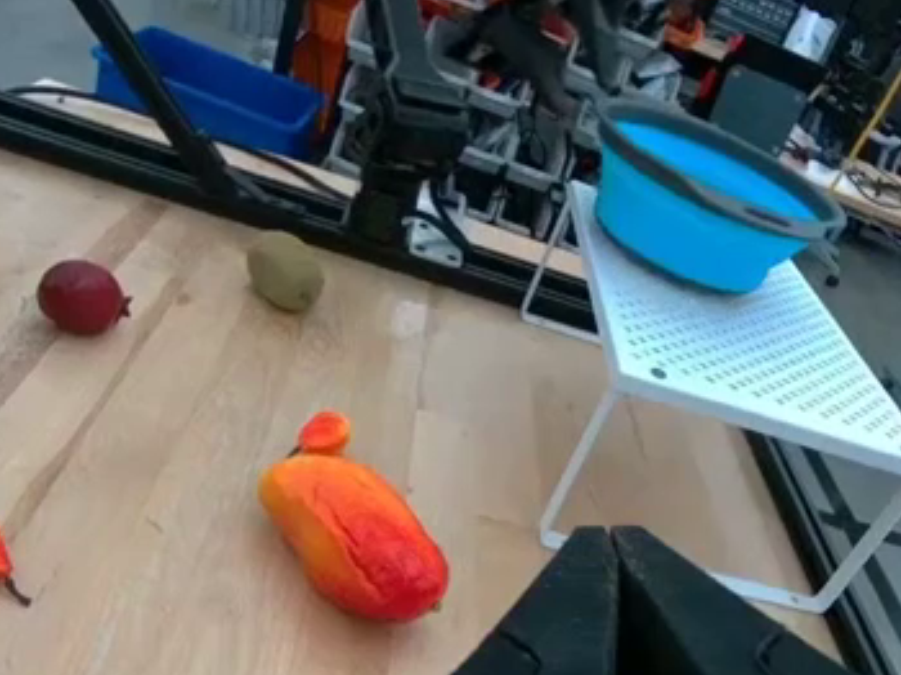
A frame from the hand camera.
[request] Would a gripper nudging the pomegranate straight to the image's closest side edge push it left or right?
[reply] left
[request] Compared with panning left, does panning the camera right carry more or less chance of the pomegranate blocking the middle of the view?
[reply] less
